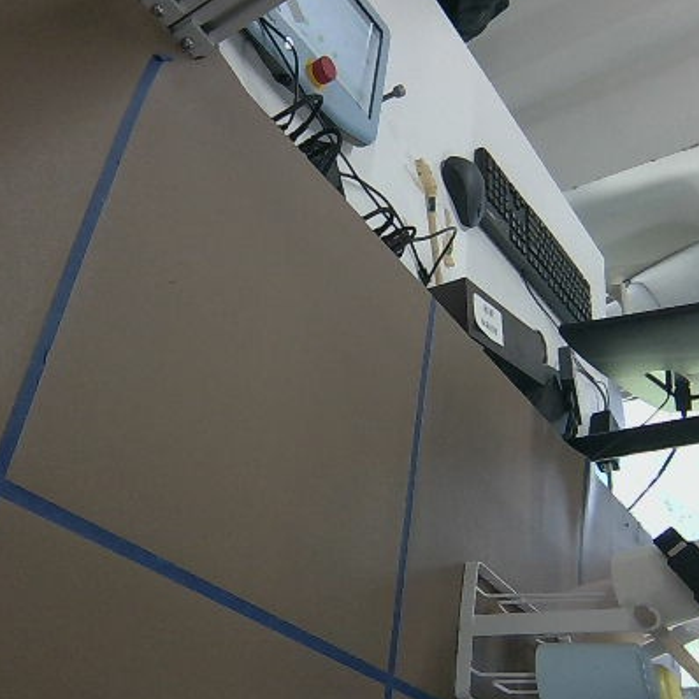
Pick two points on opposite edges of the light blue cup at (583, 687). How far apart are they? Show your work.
True size ≈ 9.5 cm
Opposite edges: (538, 687), (657, 687)
Size in the image = 657 - 538 = 119 px
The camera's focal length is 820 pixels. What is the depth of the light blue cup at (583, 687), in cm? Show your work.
Distance = focal length * true size / size in the image = 820 * 9.5 / 119 = 65.5 cm
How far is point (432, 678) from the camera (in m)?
0.72
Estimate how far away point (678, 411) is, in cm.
122.1
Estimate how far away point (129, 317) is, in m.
0.53
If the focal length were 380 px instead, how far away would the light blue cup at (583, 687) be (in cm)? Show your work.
Distance = focal length * true size / size in the image = 380 * 9.5 / 119 = 30.3 cm
